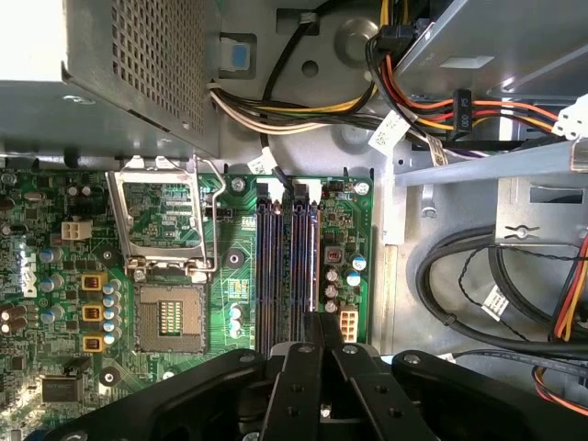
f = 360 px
Operator: The CPU socket at (171,317) closer than the point at (56,61)?
Robot: No
Operator: Next, the distance between the CPU socket at (171,317) and the point at (56,61).
Robot: The point at (56,61) lies at a distance from the CPU socket at (171,317) of about 6.8 inches.
Operator: How far into the scene is the point at (69,333), counting from the camera?
Robot: The point at (69,333) has a depth from the camera of 8.5 inches.
Operator: What's the 3D distance the point at (19,296) to the point at (69,333)?
Robot: The distance separating the point at (19,296) and the point at (69,333) is roughly 1.4 inches.
